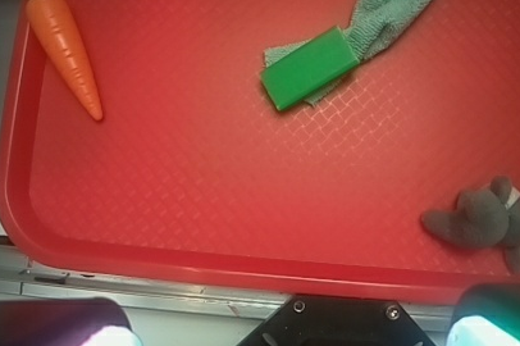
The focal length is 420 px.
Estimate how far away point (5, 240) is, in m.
0.311
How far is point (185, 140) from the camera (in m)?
0.313
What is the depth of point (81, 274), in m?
0.306
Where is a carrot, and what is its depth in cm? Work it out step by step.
Location: (51, 21)
Edges: (42, 45), (77, 28)
Apparent span = √((77 − 42)² + (45 − 28)²) = 39 px
Actual span ≈ 2.9 cm
Depth = focal length × actual span / apparent span = 420 × 2.9 / 39 = 31.2 cm
